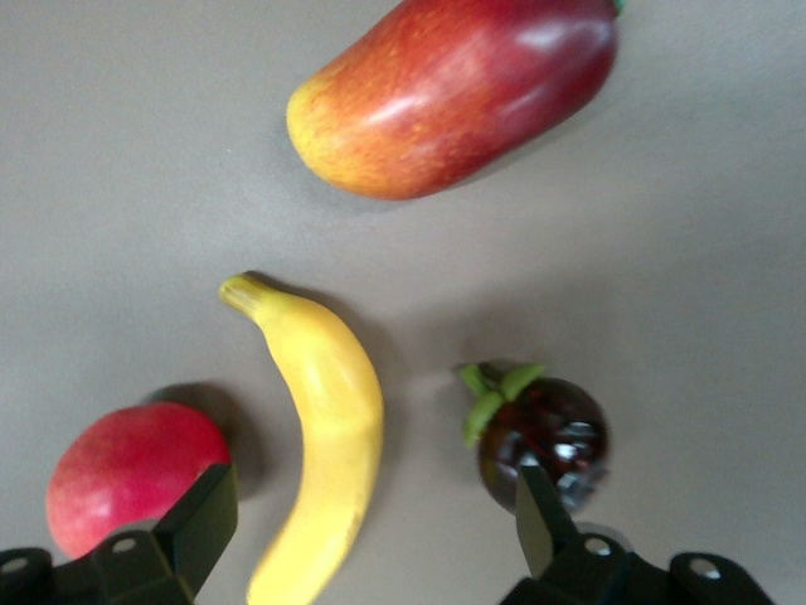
Rotate the picture 90 degrees clockwise: which edge, bottom or top, is the apple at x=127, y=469 now closer to?
Options: bottom | top
top
Asked to hand over the right-hand one of the two as seen in the picture, which would you give, the apple or the round fruit at x=530, y=419?
Options: the apple | the round fruit
the round fruit
Suppose the banana is to be moved into the round fruit at x=530, y=419's column of the photo. Is the needed shift toward the right?
Options: no | yes
yes
